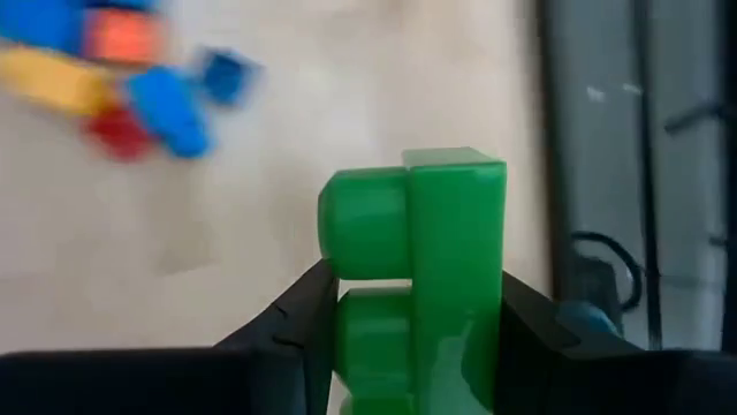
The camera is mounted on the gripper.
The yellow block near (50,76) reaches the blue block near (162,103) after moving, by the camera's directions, 64 millimeters right, 13 millimeters down and 16 millimeters forward.
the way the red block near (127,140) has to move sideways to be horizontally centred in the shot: right.
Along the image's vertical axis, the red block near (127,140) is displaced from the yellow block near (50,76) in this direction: down.
